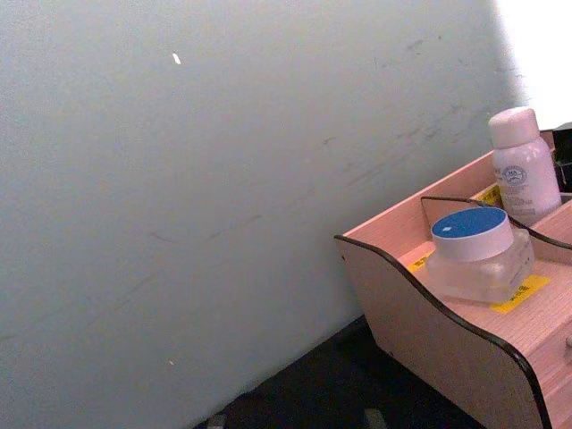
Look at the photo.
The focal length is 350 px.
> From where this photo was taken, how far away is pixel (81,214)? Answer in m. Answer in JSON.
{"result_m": 0.379}
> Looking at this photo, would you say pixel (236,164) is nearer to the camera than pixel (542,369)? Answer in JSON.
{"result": false}
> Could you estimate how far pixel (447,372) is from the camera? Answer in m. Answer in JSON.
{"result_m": 0.330}
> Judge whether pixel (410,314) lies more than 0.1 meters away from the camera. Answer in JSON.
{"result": true}
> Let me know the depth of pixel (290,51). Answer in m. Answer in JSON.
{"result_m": 0.434}
